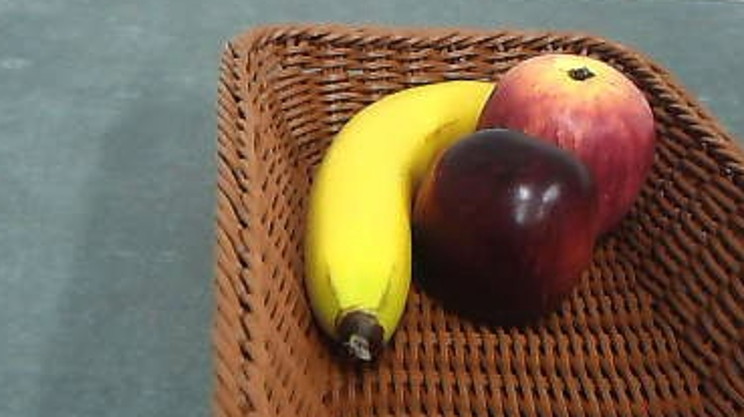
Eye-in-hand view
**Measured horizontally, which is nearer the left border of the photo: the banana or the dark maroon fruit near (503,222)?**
the banana

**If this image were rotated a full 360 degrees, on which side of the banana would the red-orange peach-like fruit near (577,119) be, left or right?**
right

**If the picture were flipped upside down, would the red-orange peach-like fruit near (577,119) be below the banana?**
yes

